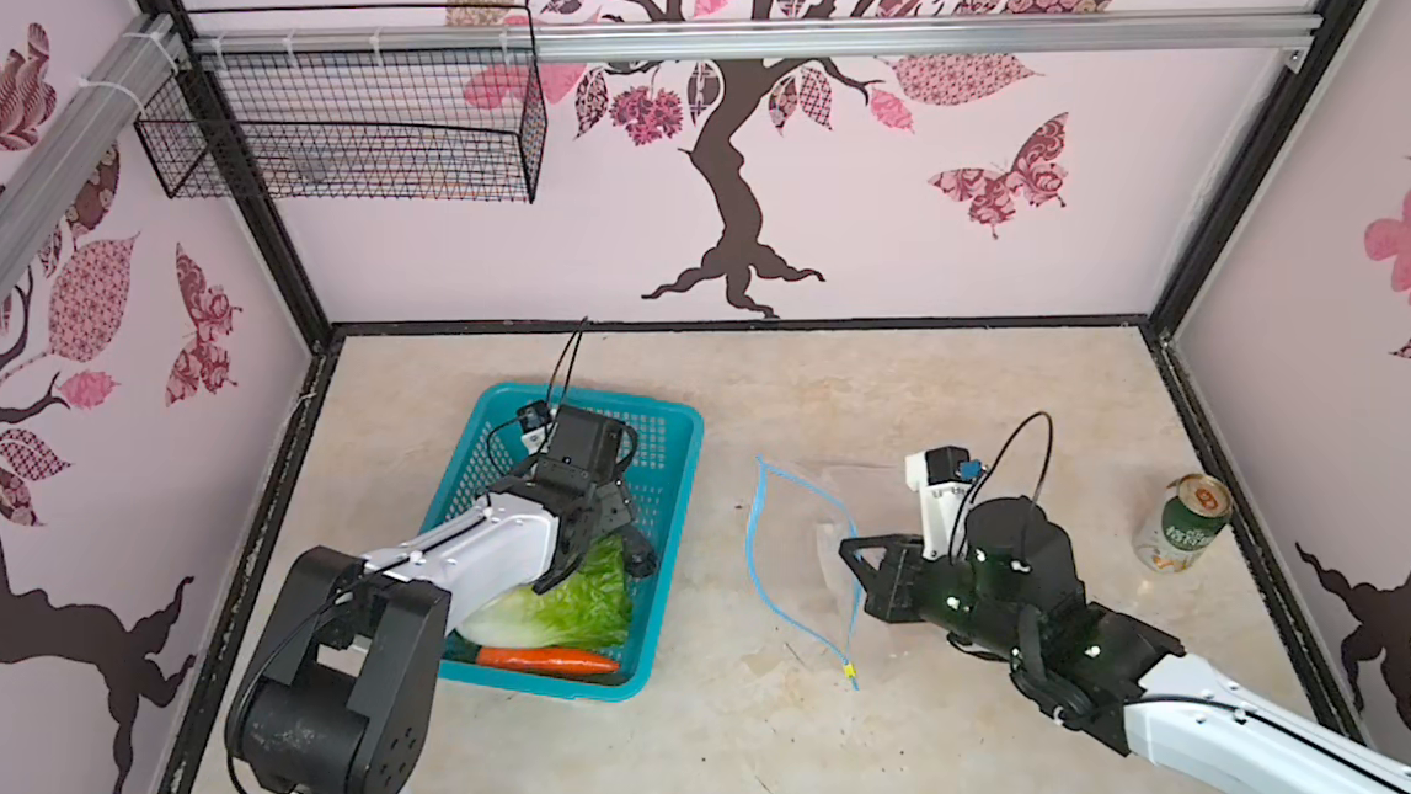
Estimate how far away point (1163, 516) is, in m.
0.941
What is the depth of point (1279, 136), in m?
1.016
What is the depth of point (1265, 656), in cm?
94.0
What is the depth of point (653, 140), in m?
1.072
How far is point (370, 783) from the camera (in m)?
0.486
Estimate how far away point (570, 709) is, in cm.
91.0
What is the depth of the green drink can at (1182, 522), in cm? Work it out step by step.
Real size: about 12.3 cm
Edges: (1150, 570), (1213, 475)
Apparent size = sqrt((1213 - 1150)^2 + (570 - 475)^2) = 114 px
Focal length: about 890 px
Depth = focal length * real size / apparent size = 890 * 12.3 / 114 = 96.0 cm
